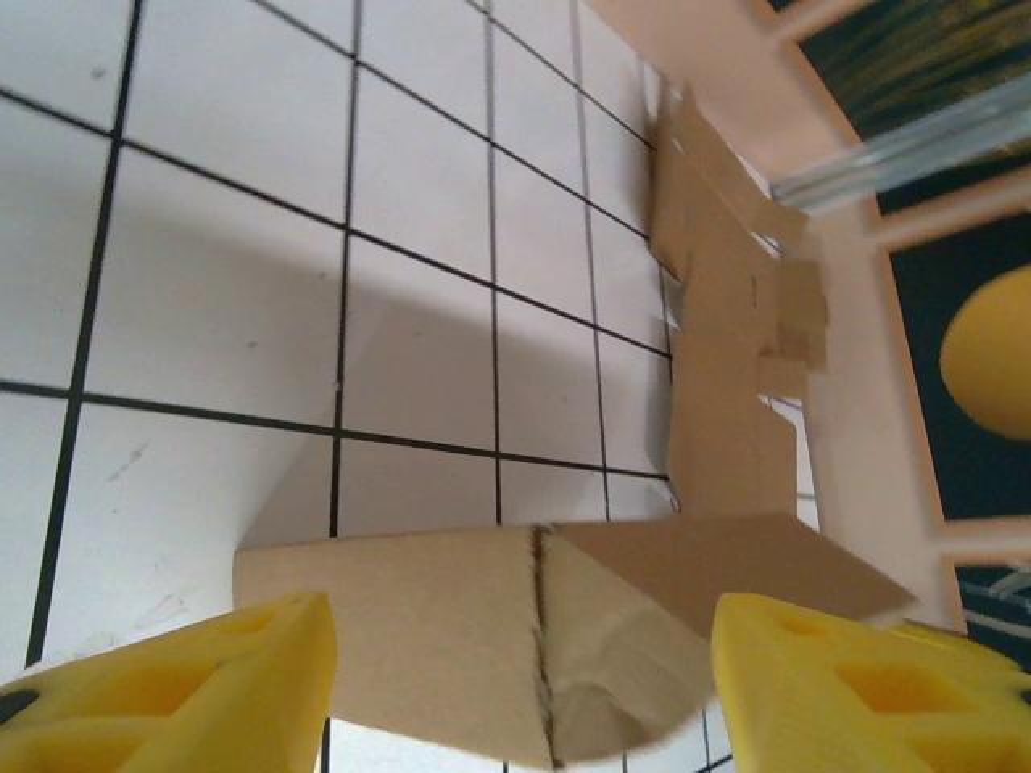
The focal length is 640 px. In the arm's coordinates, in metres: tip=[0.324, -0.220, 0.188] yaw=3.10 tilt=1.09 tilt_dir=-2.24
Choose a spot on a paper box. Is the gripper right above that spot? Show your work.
Paper box: at (538, 648)
Spot straight below the gripper: (112, 612)
Gap right in the picture ≈ 0.036 m
Gap up in the picture ≈ -0.005 m
Picture right, in the arm's axes = (cos(yaw), sin(yaw)) = (cos(3.10), sin(3.10)) = (-0.999, 0.042)
Picture up, in the arm's axes = (-sin(yaw), cos(yaw)) = (-0.042, -0.999)
Move = gap right · picture right + gap up · picture up = 0.036 · (-0.999, 0.042) + (-0.005) · (-0.042, -0.999) = (-0.036, 0.007) m
Target = tip + move = (0.324, -0.220) + (-0.036, 0.007) = (0.288, -0.213) m
Length of the move = √((-0.036)² + 0.007²) = 0.037 m
Lined up (within 0.02 m)? 0.037 ≥ 0.02, so no
